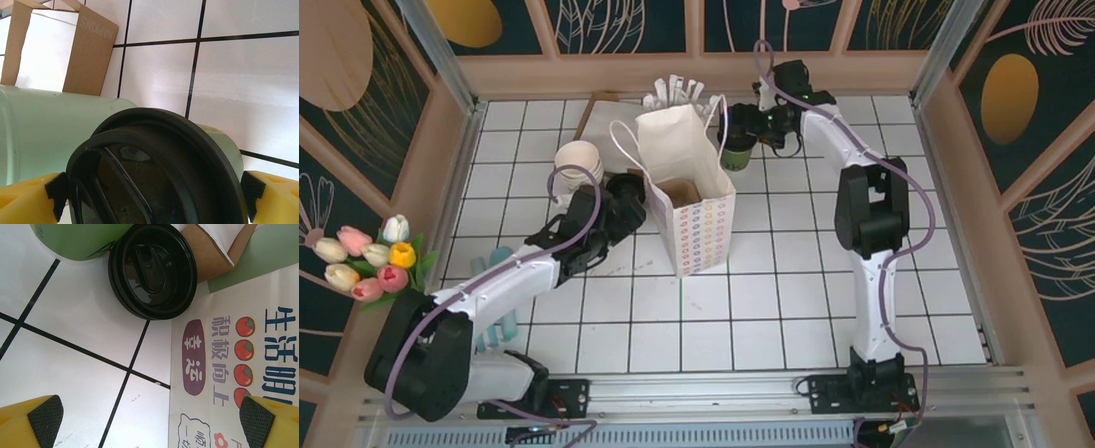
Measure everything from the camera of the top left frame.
Robot self-check: advance 5.8 cm in gripper direction; still short of the pale-green straw holder seen at x=46, y=130? (Y/N)
=> N.
Robot self-check: advance 8 cm in gripper direction; still short of the brown napkin box seen at x=88, y=51? (Y/N)
=> Y.
What's the straight-line gap from fingertip to the lid seen at x=154, y=163? Reply in plain English.
=> Straight-line range from the fingertips to the lid seen at x=154, y=163: 3.1 cm.
Does the brown napkin box seen at x=88, y=51 lie left or right of the jaws? Answer in a sentence.
=> From the hand's current position, the brown napkin box seen at x=88, y=51 is to the left.
What two moves in the plane normal to the approach direction would put the TCP in line with the pale-green straw holder seen at x=46, y=130? Answer in a sentence.
=> Relative to where the gripper currently aims, the pale-green straw holder seen at x=46, y=130 lies 7.2 cm left and 0.6 cm up.
